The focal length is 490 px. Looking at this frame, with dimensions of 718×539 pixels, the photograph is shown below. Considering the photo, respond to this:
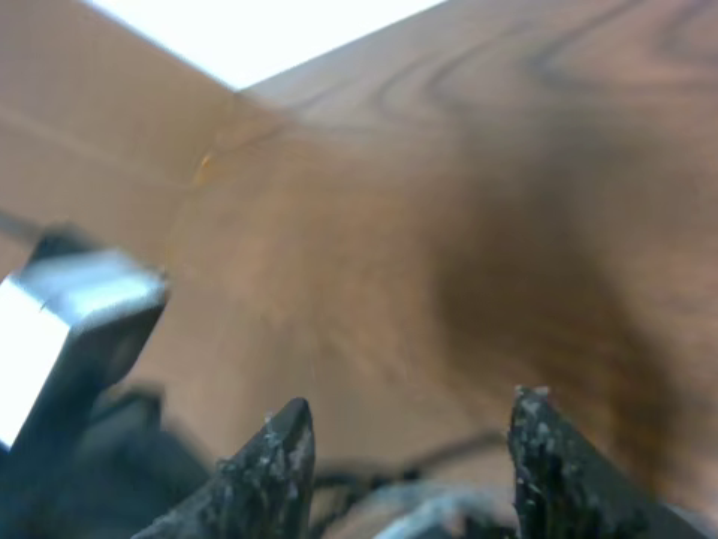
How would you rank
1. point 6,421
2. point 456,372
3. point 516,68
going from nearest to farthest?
point 6,421 < point 456,372 < point 516,68

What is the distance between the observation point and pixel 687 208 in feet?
0.728

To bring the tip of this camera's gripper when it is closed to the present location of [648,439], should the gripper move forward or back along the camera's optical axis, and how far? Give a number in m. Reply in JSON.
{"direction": "forward", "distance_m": 0.109}

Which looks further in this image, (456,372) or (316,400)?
(316,400)

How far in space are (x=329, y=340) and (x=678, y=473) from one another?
284mm

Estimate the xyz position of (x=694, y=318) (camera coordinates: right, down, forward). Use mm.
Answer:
(150, 22, 204)

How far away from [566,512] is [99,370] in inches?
5.43

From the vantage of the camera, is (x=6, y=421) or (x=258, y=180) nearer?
(x=6, y=421)

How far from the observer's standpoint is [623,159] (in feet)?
0.846

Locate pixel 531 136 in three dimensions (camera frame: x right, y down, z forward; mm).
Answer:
(117, -89, 317)

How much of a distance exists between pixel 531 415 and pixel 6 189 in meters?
0.903

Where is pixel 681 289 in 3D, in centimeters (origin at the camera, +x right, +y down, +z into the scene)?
(15.0, 0.9, 21.2)

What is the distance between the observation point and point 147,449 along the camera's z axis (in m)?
0.167

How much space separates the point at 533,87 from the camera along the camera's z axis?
0.331 metres

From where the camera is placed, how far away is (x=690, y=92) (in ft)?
0.785

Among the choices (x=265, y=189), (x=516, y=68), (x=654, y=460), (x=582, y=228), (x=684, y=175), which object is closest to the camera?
(x=654, y=460)

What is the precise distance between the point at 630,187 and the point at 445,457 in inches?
7.36

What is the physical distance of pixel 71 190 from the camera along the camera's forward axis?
0.824 metres

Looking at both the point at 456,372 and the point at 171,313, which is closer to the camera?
the point at 456,372

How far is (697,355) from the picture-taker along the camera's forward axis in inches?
7.80

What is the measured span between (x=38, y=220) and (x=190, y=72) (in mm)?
353

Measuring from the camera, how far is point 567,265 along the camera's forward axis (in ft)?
0.868

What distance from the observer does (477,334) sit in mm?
299

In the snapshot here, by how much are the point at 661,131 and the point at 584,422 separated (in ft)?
0.520

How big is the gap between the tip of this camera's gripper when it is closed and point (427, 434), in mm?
225

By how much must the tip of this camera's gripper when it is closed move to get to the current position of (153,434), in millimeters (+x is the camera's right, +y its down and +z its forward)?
(-78, 22, 78)

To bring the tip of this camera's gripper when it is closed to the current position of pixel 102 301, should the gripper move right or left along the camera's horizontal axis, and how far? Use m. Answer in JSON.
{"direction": "left", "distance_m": 0.078}
